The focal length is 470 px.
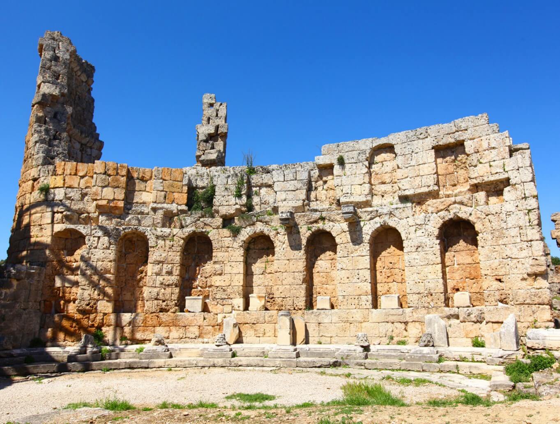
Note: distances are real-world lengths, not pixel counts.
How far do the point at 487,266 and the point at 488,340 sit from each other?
1879mm

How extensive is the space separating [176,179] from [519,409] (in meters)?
11.9

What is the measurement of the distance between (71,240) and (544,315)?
13230 mm

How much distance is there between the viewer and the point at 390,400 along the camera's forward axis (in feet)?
23.1

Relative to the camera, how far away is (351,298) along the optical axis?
43.4 feet

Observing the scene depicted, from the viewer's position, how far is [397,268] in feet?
43.9

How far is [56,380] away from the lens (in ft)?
34.5

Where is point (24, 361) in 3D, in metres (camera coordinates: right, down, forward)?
(-6.41, 3.76, 11.69)

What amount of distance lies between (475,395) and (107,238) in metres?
11.1

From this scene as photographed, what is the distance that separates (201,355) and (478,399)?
7530mm

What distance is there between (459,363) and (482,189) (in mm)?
4967

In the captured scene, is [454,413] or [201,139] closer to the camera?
[454,413]

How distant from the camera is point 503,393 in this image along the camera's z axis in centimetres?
750

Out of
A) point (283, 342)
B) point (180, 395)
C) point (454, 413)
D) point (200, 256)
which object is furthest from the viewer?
point (200, 256)

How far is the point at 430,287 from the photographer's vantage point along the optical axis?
490 inches

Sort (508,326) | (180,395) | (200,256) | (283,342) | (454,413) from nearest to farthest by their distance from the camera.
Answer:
(454,413) → (180,395) → (508,326) → (283,342) → (200,256)

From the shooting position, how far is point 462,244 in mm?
12703

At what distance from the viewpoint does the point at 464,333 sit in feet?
38.4

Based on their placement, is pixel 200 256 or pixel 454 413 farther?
pixel 200 256

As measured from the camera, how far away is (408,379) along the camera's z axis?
362 inches

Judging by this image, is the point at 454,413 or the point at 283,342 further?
the point at 283,342

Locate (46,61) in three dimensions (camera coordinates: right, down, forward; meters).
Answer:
(-7.85, -5.05, 15.67)

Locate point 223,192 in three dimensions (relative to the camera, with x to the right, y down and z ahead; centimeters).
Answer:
(-183, -65, 1519)
